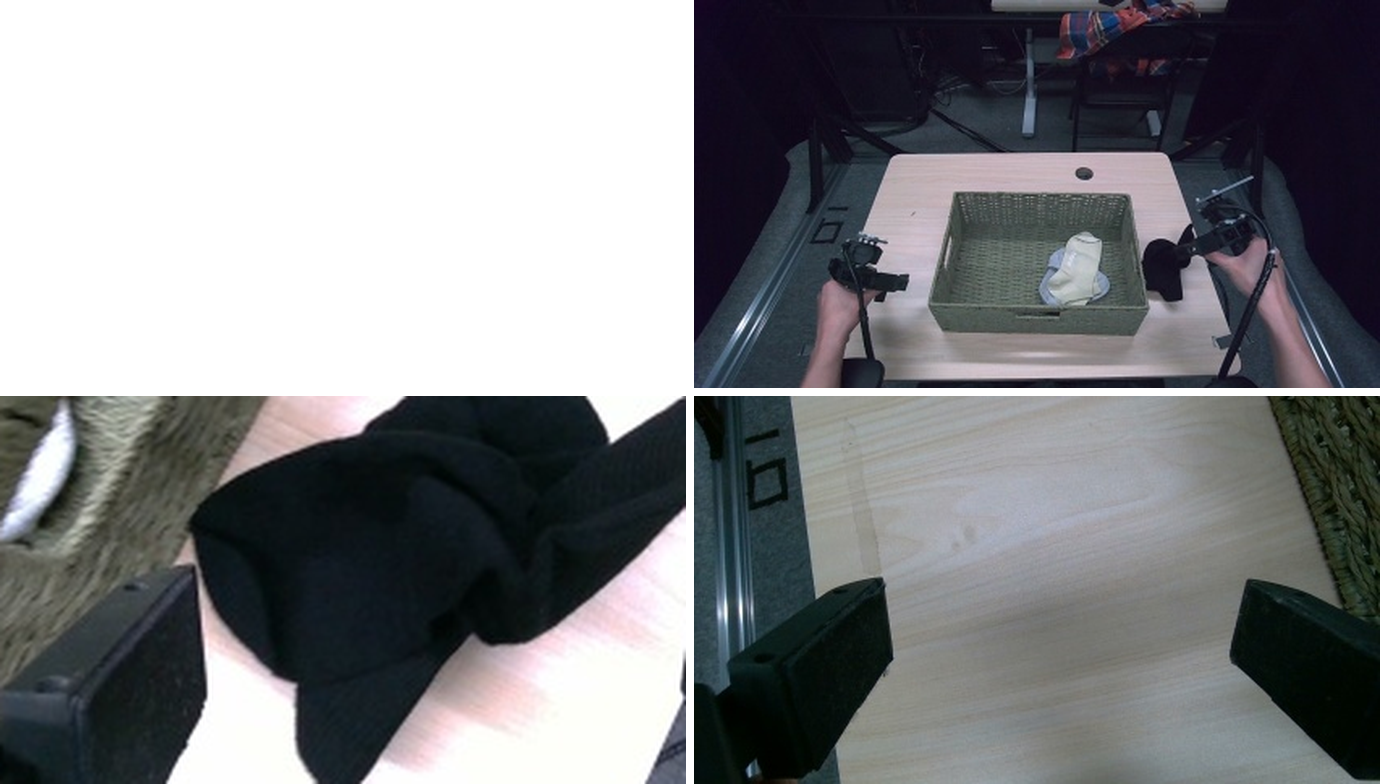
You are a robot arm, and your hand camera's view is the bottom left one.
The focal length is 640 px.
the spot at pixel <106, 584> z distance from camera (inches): 8.1
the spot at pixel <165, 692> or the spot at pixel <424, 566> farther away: spot at pixel <424, 566>
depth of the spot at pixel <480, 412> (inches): 8.7
